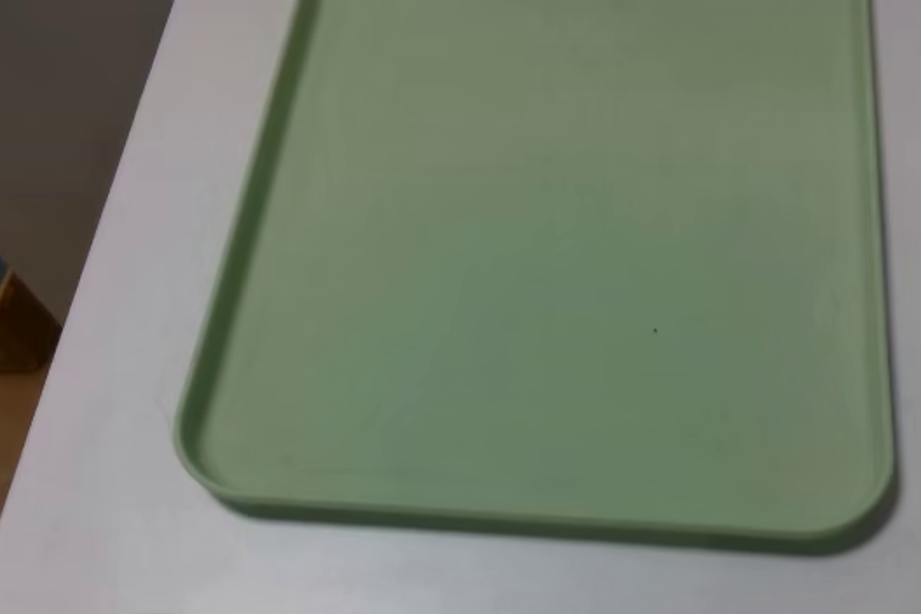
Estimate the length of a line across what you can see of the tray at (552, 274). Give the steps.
Actual size ~ 27.0 cm
Edge pixels: (222, 273), (883, 273)
Size in the image = 883 - 222 = 661 px
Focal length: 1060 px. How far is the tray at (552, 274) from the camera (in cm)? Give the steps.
Distance from the camera = focal length * actual size / size in the image = 1060 * 27.0 / 661 = 43.3 cm
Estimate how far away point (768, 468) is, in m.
0.39
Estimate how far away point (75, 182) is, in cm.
102.1
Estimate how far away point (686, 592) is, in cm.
37.2
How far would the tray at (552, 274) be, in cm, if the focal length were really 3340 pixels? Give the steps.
Distance from the camera = focal length * actual size / size in the image = 3340 * 27.0 / 661 = 136.4 cm
